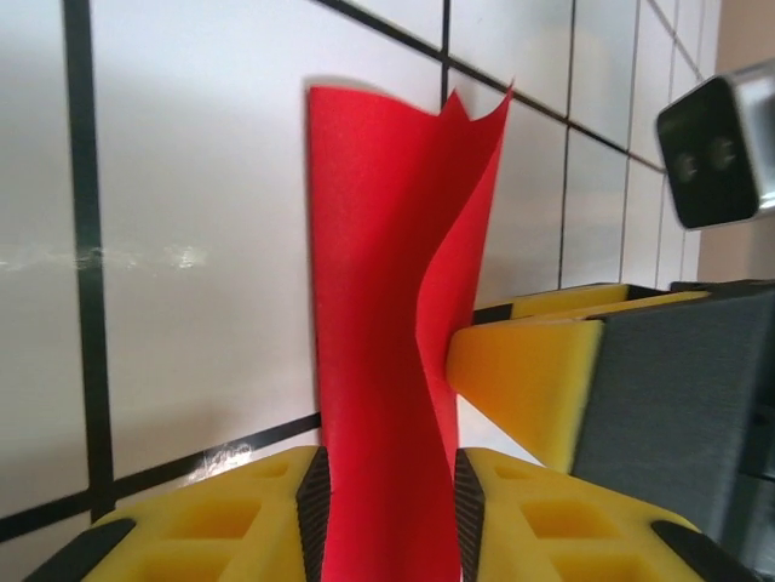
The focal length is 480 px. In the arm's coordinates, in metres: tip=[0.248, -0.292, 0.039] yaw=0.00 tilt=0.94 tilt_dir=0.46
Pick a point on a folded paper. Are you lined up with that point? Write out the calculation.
Folded paper: at (388, 364)
Spot straight below the gripper: (291, 430)
Gap right in the picture ≈ 0.031 m
Gap up in the picture ≈ 0.011 m
Picture right, in the arm's axes = (cos(yaw), sin(yaw)) = (cos(0.00), sin(0.00)) = (1.000, 0.000)
Picture up, in the arm's axes = (-sin(yaw), cos(yaw)) = (0.000, 1.000)
Move = gap right × picture right + gap up × picture up = 0.031 × (1.000, 0.000) + 0.011 × (0.000, 1.000) = (0.031, 0.011) m
Target = tip + move = (0.248, -0.292) + (0.031, 0.011) = (0.279, -0.281) m
Distance to move = √(0.031² + 0.011²) = 0.033 m
Lined up (within 0.02 m)? 0.033 ≥ 0.02, so no
